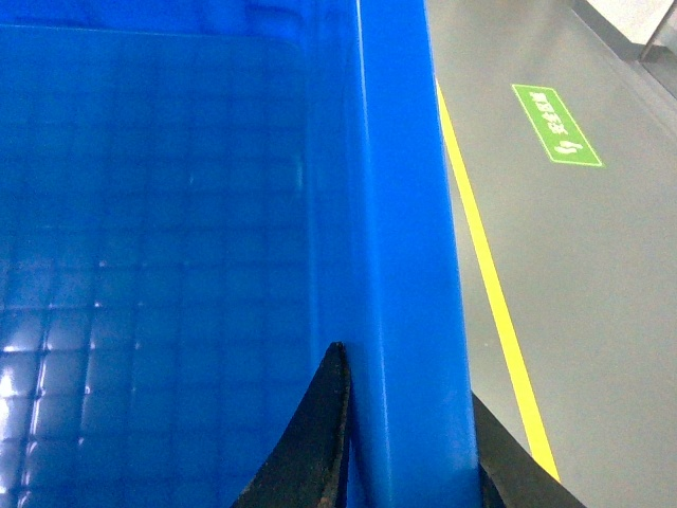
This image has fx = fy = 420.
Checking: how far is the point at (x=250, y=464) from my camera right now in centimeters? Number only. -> 20.0
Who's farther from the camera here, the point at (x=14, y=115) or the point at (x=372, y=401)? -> point at (x=14, y=115)
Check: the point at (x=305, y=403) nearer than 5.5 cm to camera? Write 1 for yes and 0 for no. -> 0
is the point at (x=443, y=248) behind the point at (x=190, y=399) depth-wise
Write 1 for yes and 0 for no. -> 0
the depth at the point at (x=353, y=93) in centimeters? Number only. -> 8.4
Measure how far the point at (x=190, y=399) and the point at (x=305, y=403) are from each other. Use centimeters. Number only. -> 15.4
